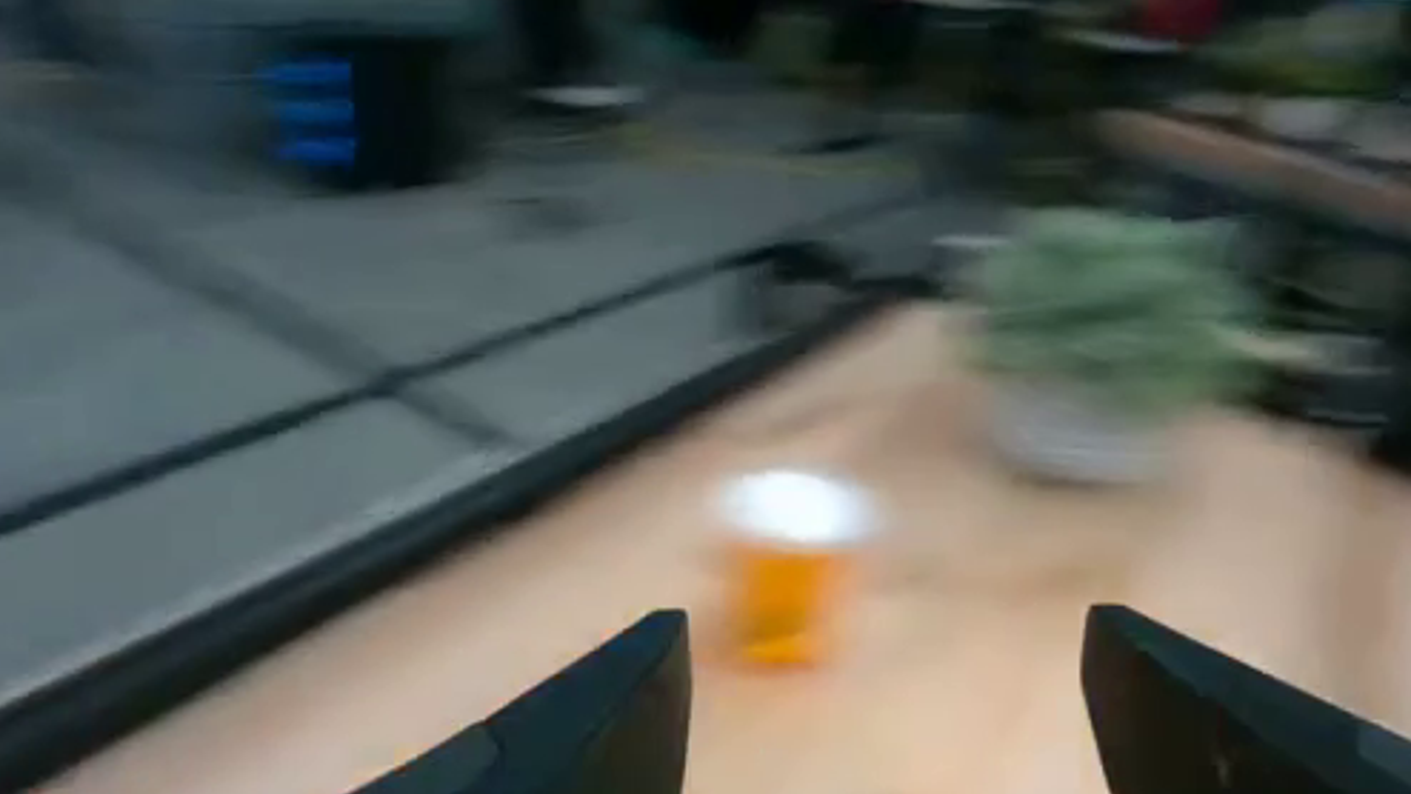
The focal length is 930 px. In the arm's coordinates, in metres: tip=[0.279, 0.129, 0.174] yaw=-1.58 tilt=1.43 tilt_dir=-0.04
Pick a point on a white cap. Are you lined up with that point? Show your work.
White cap: at (801, 509)
Going straight down, the gripper lands: below the image
Offset right in the image ≈ 0.004 m
Offset up in the image ≈ 0.207 m
Image right, in the arm's axes = (cos(yaw), sin(yaw)) = (cos(-1.58), sin(-1.58)) = (-0.009, -1.000)
Image up, in the arm's axes = (-sin(yaw), cos(yaw)) = (1.000, -0.009)
Move = offset right × image right + offset up × image up = 0.004 × (-0.009, -1.000) + 0.207 × (1.000, -0.009) = (0.207, -0.006) m
Goal = tip + move = (0.279, 0.129) + (0.207, -0.006) = (0.486, 0.123) m
Distance to move = √(0.207² + (-0.006)²) = 0.207 m
Lined up (within 0.02 m)? 0.207 ≥ 0.02, so no
